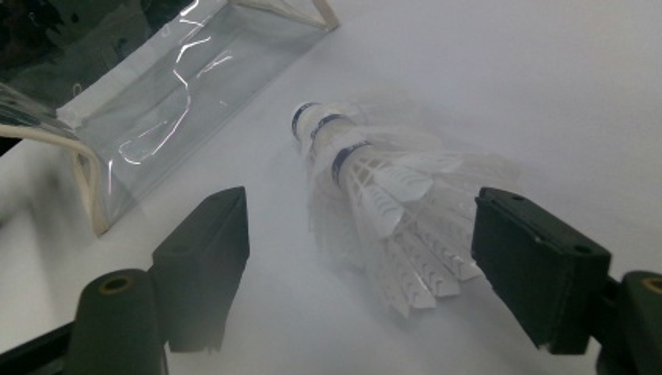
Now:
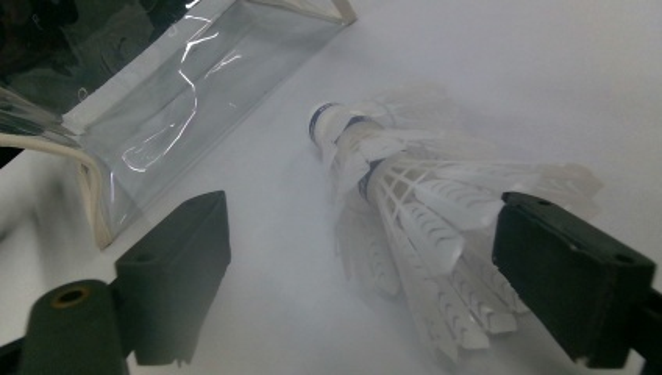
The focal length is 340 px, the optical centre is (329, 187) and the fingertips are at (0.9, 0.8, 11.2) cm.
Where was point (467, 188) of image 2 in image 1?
[410, 171]
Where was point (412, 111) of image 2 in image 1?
[381, 111]
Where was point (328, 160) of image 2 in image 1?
[305, 151]
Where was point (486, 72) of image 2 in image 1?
[449, 77]
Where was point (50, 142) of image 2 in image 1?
[49, 134]
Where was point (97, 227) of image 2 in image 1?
[95, 215]
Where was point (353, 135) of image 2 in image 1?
[329, 130]
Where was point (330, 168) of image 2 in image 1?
[308, 160]
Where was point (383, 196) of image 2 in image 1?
[351, 182]
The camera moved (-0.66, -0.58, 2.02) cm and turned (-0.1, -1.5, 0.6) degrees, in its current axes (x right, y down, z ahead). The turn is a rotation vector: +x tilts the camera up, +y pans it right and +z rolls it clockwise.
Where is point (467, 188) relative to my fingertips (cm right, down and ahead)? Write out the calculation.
Same point in image 1: (410, 171)
Lens distortion: small
With the camera's turn undone = (410, 171) rotated by (0.1, 1.5, -0.6) degrees = (419, 169)
Parallax in x = 419 - 467 = -48 px
Pixels from centre = 419 - 329 = 90 px
Depth = (focal length × move right - pixels from centre × move ahead) / parallax = (340 × (-0.66) - 90 × 2.02) / (-48) = (-224.4 - 181.8) / (-48) = -406.2 / (-48) = 8.5 cm
Right of the camera = (x - centre x) × depth / focal length = (467 - 329) × 8.5 / 340 = 3.5 cm
Down from the camera = (y - centre y) × depth / focal length = (188 - 187) × 8.5 / 340 = 0.0 cm
Offset = (right, down, depth) - fingertips = (3.5, 0.0, 8.5) - (0.9, 0.8, 11.2) = (2.6, -0.8, -2.7) cm
If I closed now, would that point be between the fingertips? maybe
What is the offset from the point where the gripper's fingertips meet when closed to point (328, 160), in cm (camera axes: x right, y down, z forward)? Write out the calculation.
Same point in image 1: (305, 151)
Lens distortion: small, but there's too little parallax to triangulate reliably
Depth ≈ 15.3 cm
Right of the camera = (x - centre x) × depth / focal length = (328 - 329) × 15.3 / 340 = 0.0 cm
Down from the camera = (y - centre y) × depth / focal length = (160 - 187) × 15.3 / 340 = -1.2 cm
Offset = (right, down, depth) - fingertips = (0.0, -1.2, 15.3) - (0.9, 0.8, 11.2) = (-0.9, -2.0, 4.1) cm
If I closed now, would that point be between the fingertips? no
